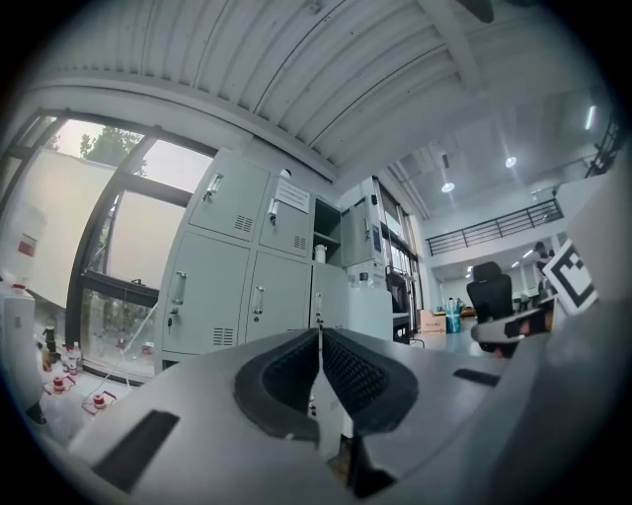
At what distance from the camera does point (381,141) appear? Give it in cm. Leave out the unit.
134

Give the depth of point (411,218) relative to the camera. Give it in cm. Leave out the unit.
555

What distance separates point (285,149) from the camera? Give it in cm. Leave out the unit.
142

